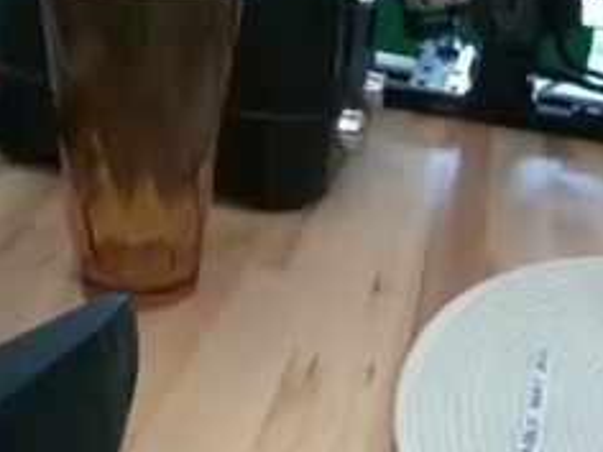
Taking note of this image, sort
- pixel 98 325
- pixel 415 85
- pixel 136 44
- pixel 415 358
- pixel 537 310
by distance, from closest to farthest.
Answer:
pixel 98 325 < pixel 136 44 < pixel 415 358 < pixel 537 310 < pixel 415 85

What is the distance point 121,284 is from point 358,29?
0.892 ft

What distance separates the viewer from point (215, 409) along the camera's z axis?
0.362 m

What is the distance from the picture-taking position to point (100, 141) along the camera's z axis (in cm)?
38.4

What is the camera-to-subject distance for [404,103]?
30.55 inches

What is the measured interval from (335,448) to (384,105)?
472 mm

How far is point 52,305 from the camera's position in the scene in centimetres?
42.0

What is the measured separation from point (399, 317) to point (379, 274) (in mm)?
46

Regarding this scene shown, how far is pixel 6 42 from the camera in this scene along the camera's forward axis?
21.41 inches

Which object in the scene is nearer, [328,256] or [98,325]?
[98,325]

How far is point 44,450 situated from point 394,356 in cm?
33.3

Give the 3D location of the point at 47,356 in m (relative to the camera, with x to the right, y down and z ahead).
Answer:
(-0.026, 0.013, 0.087)

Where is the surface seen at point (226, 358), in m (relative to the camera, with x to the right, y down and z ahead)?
(-0.034, 0.062, 0.396)

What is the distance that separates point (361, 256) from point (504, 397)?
14.1 centimetres

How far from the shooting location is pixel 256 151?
531 mm

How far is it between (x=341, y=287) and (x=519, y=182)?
0.234m

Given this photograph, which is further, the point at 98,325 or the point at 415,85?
the point at 415,85

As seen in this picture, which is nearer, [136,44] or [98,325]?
[98,325]

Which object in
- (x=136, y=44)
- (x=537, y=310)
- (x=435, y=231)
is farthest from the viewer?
(x=435, y=231)

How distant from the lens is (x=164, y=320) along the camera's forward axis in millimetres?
417

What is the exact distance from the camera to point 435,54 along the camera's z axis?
0.868m

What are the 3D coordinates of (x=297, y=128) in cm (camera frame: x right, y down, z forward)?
(-0.1, -6.2, 52.8)

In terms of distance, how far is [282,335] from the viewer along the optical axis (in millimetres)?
415
